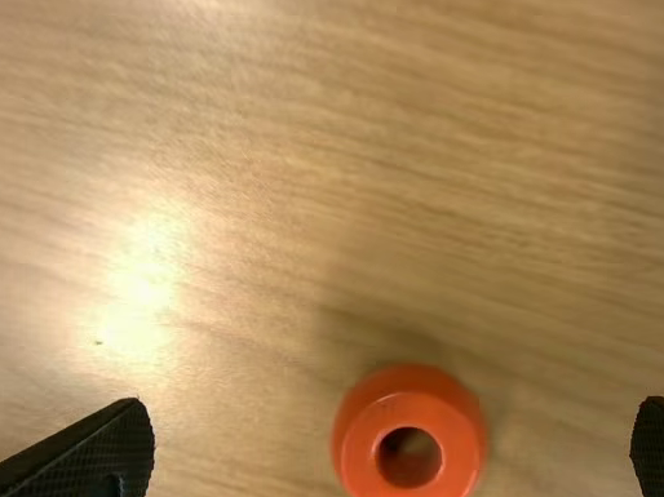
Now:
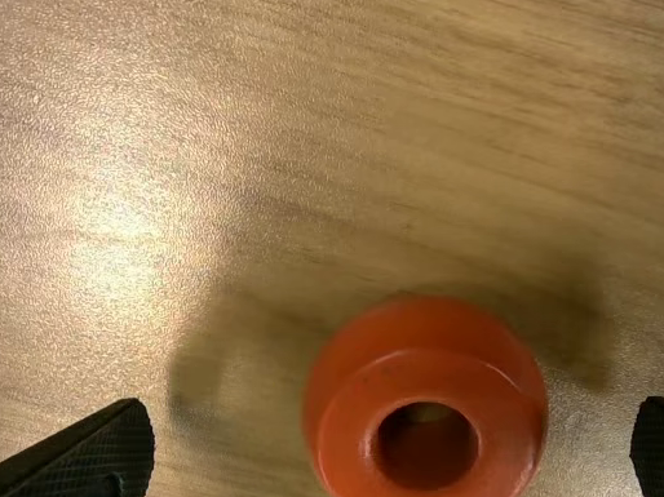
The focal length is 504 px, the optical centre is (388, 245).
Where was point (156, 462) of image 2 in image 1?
[224, 484]
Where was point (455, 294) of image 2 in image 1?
[430, 364]
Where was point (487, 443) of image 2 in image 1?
[449, 455]
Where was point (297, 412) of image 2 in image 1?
[325, 445]
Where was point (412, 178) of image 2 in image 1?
[404, 290]
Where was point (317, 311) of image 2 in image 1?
[342, 374]
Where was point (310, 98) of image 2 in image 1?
[344, 242]
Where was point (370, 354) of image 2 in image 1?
[377, 396]
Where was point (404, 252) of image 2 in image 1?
[398, 336]
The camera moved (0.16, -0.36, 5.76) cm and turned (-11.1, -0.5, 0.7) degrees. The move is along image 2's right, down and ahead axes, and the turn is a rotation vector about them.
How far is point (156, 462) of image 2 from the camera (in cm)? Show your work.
Same point in image 1: (224, 484)
Lens distortion: small
Corrected for the turn = (224, 484) rotated by (11.1, 0.5, -0.7) degrees = (242, 375)
Disparity in y = 375 - 462 = -87 px
Pixels from centre = 375 - 245 = 130 px
Depth = (focal length × move down - pixels from centre × move ahead) / disparity = (504 × (-0.36) - 130 × 5.76) / (-87) = (-181.44 - 748.8) / (-87) = -930.24 / (-87) = 10.7 cm
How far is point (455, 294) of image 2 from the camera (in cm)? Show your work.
Same point in image 1: (430, 364)
Lens distortion: small
Corrected for the turn = (430, 364) rotated by (11.1, 0.5, -0.7) degrees = (434, 264)
Disparity in y = 264 - 294 = -30 px
Pixels from centre = 264 - 245 = 19 px
Depth = (focal length × move down - pixels from centre × move ahead) / disparity = (504 × (-0.36) - 19 × 5.76) / (-30) = (-181.44 - 109.44) / (-30) = -290.88 / (-30) = 9.7 cm
